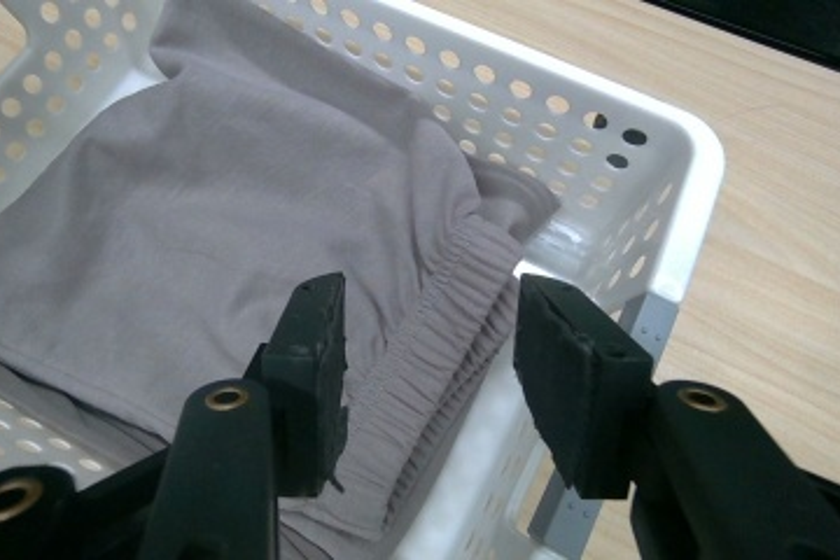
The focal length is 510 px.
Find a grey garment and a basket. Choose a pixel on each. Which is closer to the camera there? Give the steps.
Grey garment: pixel (271, 173), depth ≈ 23.2 cm
Basket: pixel (621, 155), depth ≈ 19.4 cm
Depths: 19.4 < 23.2
Closer to the camera: basket
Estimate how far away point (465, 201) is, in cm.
20.3
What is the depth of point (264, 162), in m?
0.230
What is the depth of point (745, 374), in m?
0.223
